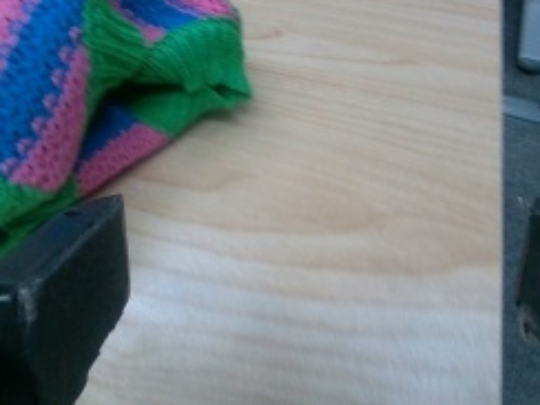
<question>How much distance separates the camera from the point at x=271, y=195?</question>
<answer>17.3 cm</answer>
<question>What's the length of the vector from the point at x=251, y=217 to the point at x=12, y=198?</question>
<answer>7.3 cm</answer>
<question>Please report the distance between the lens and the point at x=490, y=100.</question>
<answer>21.4 cm</answer>
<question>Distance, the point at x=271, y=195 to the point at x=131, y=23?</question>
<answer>7.5 cm</answer>
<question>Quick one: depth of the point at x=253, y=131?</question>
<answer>19.4 cm</answer>
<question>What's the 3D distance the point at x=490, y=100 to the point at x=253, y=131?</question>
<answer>10.8 cm</answer>
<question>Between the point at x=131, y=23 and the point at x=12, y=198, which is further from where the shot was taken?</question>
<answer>The point at x=131, y=23</answer>
